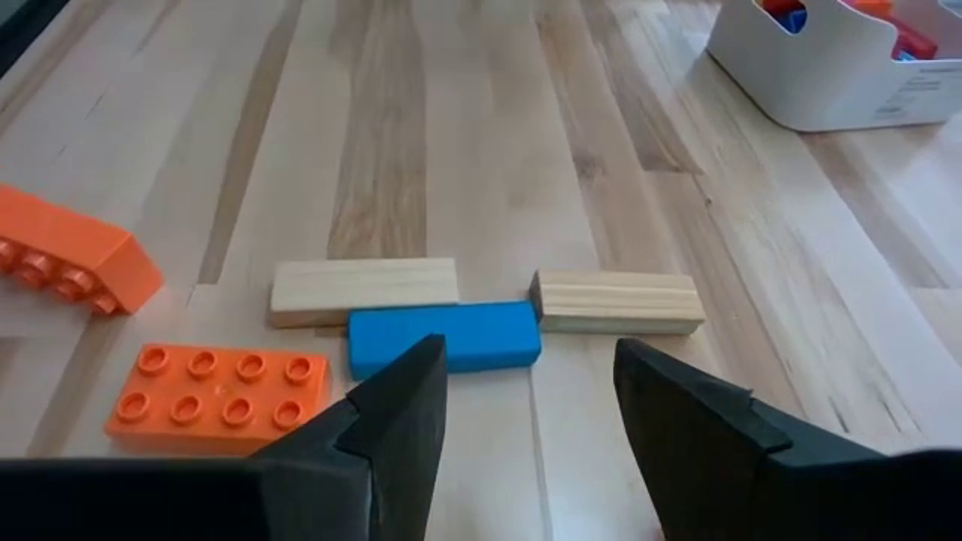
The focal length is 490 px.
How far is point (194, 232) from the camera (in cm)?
22.4
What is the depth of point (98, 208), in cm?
22.4
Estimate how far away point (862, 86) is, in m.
0.332
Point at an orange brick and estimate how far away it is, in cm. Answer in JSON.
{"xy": [71, 254], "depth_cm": 17.2}
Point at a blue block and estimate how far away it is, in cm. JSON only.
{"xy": [492, 337], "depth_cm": 19.6}
